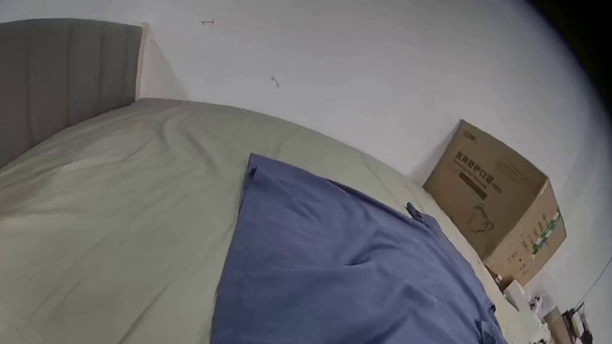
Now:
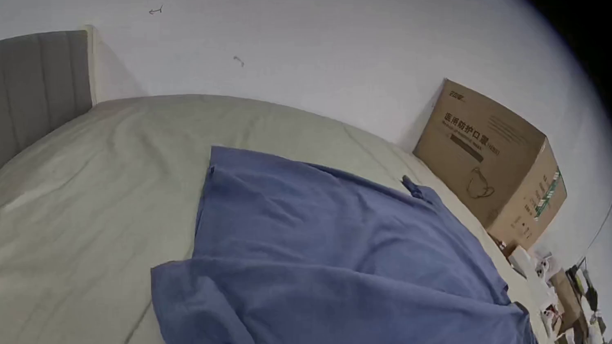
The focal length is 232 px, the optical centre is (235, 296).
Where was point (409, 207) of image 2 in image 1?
[408, 227]
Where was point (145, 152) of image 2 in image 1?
[193, 148]
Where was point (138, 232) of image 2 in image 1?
[192, 204]
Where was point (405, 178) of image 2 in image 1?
[409, 204]
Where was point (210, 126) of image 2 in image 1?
[246, 137]
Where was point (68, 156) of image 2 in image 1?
[123, 139]
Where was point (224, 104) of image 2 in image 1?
[258, 120]
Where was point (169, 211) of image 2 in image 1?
[216, 195]
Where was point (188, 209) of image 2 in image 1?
[231, 196]
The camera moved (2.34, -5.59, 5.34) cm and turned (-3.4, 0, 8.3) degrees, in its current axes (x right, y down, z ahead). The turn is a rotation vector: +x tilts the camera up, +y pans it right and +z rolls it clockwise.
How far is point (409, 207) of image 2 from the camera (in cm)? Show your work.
Match in image 1: (408, 227)
Lens distortion: too large to triangulate
Depth by eye ≈ 32.3 cm
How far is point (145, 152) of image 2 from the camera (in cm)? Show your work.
Match in image 1: (193, 148)
Lens distortion: too large to triangulate
Depth by eye ≈ 30.4 cm
